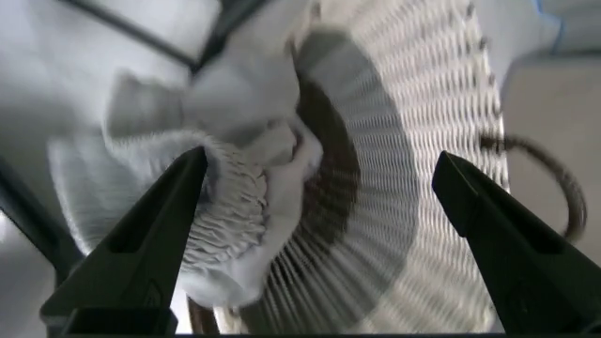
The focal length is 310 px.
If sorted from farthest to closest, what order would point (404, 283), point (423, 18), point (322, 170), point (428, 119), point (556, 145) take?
point (556, 145), point (322, 170), point (404, 283), point (428, 119), point (423, 18)

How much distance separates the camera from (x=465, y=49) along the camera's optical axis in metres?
0.273

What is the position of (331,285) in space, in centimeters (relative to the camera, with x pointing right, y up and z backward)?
(5.9, -21.2, -53.9)

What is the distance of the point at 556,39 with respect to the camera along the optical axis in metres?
1.038

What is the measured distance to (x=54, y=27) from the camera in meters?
0.485

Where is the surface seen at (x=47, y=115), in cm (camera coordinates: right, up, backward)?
(-42.6, 8.9, -50.9)

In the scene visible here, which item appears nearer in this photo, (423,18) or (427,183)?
(423,18)

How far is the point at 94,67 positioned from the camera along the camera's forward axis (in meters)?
0.518

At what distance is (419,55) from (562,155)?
757 mm

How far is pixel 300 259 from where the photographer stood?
618 mm

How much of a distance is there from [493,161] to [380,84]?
0.162 m

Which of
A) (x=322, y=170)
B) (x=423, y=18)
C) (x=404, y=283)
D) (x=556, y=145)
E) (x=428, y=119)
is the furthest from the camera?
(x=556, y=145)

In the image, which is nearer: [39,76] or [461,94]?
[461,94]

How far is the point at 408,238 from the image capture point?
457mm

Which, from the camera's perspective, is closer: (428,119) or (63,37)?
(428,119)

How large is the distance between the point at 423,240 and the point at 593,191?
0.618 metres

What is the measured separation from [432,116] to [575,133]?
2.385 feet

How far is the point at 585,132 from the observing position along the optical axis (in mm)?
775

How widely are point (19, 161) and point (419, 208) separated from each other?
65.5 cm

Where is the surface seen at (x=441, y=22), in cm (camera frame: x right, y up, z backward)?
(13.1, 13.2, -27.3)

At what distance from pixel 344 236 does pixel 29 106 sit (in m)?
0.590

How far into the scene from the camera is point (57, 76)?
1.648 ft

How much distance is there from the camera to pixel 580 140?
0.779 m
